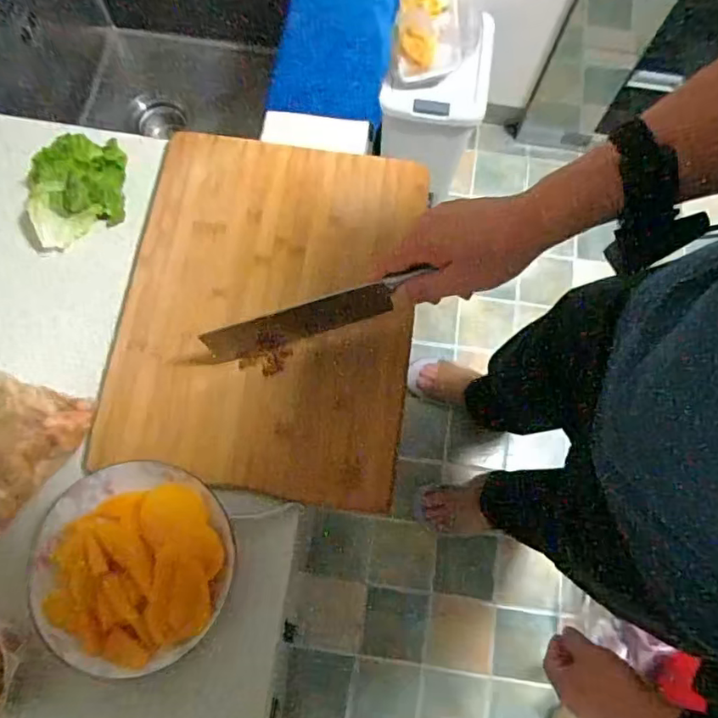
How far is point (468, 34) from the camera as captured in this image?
3.316 ft

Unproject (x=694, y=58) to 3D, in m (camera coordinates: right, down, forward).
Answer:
(0.738, -0.660, 1.206)

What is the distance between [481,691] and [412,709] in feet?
0.515

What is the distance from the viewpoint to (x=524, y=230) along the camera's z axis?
1.477 ft

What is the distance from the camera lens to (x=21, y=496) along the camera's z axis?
0.509m

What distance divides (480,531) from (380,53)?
3.338 ft

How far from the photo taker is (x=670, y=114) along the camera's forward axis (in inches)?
17.71

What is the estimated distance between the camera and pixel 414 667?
122.8 centimetres

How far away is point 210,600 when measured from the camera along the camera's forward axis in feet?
1.563

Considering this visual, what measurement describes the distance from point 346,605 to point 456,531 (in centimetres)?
30.6

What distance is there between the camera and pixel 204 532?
19.63 inches

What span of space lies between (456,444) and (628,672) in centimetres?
85.2

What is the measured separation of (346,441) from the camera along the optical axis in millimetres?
546

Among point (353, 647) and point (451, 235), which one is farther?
point (353, 647)

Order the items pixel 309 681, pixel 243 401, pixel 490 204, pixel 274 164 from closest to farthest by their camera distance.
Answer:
pixel 490 204 < pixel 243 401 < pixel 274 164 < pixel 309 681

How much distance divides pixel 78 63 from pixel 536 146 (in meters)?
1.221

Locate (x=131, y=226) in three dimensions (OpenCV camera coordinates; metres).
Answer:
(-0.254, -0.148, 0.612)

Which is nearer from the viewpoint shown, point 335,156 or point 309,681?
point 335,156

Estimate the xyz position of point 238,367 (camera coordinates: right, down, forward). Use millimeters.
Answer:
(-120, 9, 549)

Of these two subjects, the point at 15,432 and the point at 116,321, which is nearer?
the point at 15,432

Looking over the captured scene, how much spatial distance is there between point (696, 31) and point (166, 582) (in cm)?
141.6

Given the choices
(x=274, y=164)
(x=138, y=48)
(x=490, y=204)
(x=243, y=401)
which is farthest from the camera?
(x=138, y=48)

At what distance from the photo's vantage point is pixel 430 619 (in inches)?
50.33
